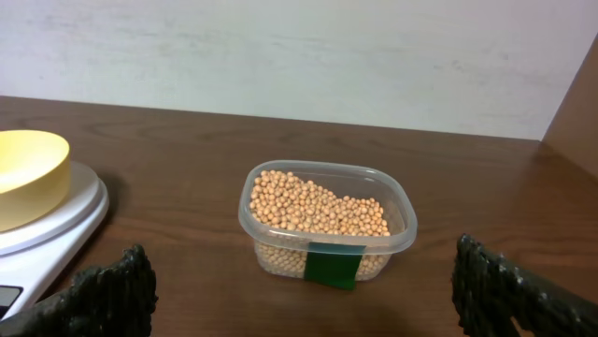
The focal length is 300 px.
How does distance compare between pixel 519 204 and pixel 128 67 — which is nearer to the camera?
pixel 519 204

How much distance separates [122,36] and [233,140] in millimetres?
273

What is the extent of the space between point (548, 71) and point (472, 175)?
11.92 inches

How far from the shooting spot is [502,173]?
500mm

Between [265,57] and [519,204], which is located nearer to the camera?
[519,204]

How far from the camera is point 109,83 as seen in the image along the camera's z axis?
57.2 centimetres

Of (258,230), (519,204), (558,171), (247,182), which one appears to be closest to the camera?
(258,230)

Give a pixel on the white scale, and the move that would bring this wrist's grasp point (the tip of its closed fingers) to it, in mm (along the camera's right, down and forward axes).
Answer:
(56, 229), offset (-218, 23, 179)

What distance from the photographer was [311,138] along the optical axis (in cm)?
55.2

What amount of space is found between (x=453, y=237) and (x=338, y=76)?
13.90 inches

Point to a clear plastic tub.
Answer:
(402, 238)

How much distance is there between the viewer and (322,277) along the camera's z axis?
281 mm

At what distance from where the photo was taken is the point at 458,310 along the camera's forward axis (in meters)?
0.085

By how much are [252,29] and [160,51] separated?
173 millimetres

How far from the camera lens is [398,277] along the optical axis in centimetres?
30.2

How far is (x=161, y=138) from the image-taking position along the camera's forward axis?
50.3 cm

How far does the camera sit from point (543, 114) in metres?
0.627

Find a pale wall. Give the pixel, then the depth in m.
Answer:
(281, 56), 0.556 m

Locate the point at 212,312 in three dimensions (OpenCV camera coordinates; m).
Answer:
(-0.071, 0.123, 0.255)

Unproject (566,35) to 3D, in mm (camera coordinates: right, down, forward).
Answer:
(495, -241, 550)

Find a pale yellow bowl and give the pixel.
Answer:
(28, 173)
